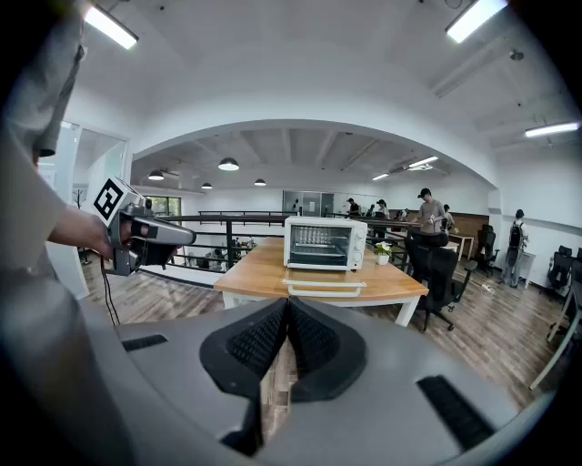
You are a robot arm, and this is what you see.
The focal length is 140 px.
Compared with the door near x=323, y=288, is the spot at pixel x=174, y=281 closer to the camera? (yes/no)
No.

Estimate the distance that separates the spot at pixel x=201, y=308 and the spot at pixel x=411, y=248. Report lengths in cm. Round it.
225

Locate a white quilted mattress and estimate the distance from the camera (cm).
No white quilted mattress visible.

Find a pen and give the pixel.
Not visible.

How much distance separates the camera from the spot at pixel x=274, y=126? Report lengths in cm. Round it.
151

